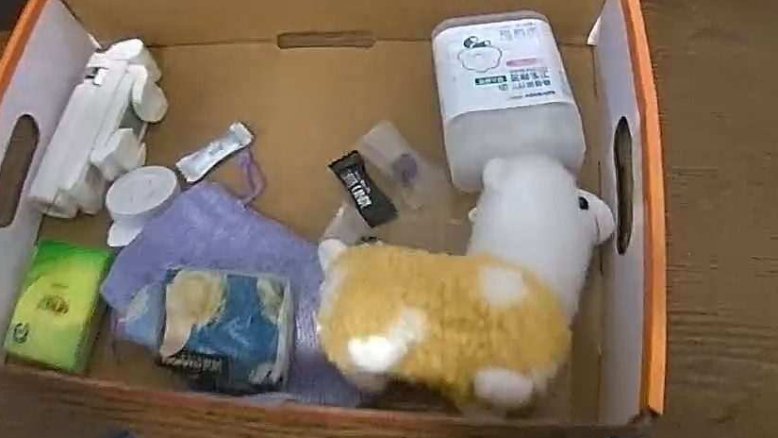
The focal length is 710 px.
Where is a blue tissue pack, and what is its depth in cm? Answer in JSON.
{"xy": [230, 319], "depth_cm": 31.1}
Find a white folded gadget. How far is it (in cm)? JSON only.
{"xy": [98, 130], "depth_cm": 36.9}
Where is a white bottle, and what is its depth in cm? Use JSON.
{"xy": [504, 92], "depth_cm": 32.3}
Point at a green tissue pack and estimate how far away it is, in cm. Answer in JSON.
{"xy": [56, 310], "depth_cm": 34.4}
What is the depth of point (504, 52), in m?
0.33
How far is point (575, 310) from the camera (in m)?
0.29
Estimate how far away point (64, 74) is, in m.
0.40
